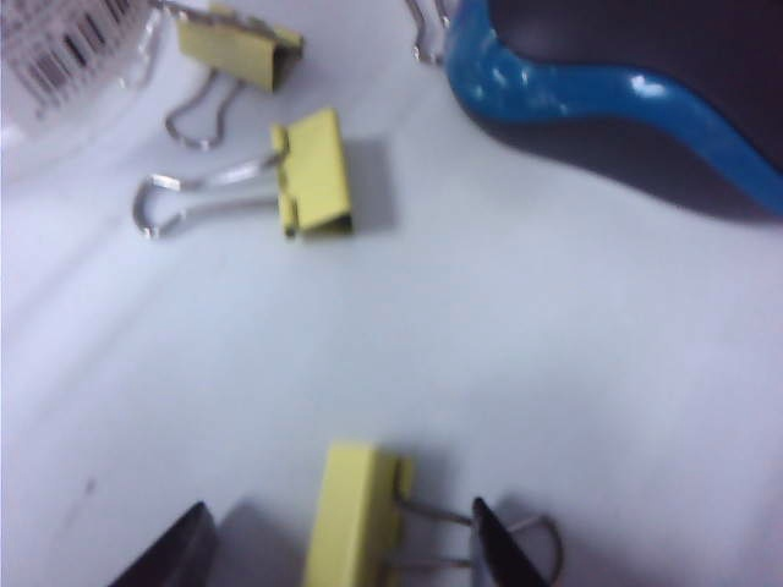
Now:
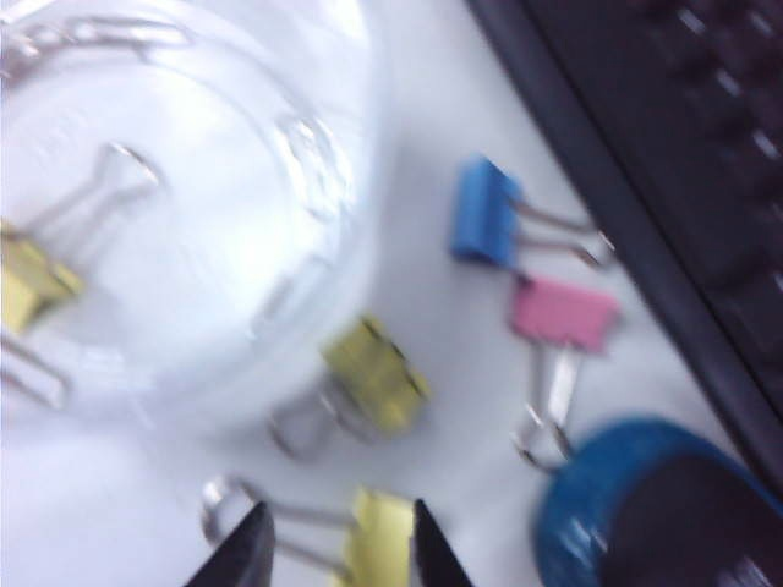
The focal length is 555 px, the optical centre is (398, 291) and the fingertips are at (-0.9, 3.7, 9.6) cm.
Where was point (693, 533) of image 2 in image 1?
out of view
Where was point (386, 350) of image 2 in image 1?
[232, 28]
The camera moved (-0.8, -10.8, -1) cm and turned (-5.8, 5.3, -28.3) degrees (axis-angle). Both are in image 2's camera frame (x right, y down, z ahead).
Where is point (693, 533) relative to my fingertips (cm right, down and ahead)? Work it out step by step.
In image 1: out of view, so can't triangulate
Depth ≈ 11.8 cm
Right of the camera = (x − centre x) × depth / focal length = (693 − 398) × 11.8 / 555 = 6.3 cm
Down from the camera = (y − centre y) × depth / focal length = (533 − 291) × 11.8 / 555 = 5.1 cm
Offset = (right, down, depth) − fingertips = (6.3, 5.1, 11.8) − (-0.9, 3.7, 9.6) = (7.2, 1.4, 2.2) cm
Would the fingertips close on that exact spot? no
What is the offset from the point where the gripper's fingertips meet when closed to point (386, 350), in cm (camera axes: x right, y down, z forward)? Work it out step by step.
In image 1: (232, 28)
Lens distortion: small
Corrected for the turn = (232, 28) rotated by (5.8, -5.3, 28.3) degrees = (338, -115)
Shift in y = -115 − 350 = -465 px
Pixels from centre = -115 − 291 = -406 px
Depth = (focal length × move down − pixels from centre × move ahead) / shift = (555 × (-10.8) − (-406) × (-1)) / (-465) = (-5994 − 406) / (-465) = -6400 / (-465) = 13.8 cm
Right of the camera = (x − centre x) × depth / focal length = (386 − 398) × 13.8 / 555 = -0.3 cm
Down from the camera = (y − centre y) × depth / focal length = (350 − 291) × 13.8 / 555 = 1.5 cm
Offset = (right, down, depth) − fingertips = (-0.3, 1.5, 13.8) − (-0.9, 3.7, 9.6) = (0.6, -2.2, 4.2) cm
Would the fingertips close on that exact spot? no
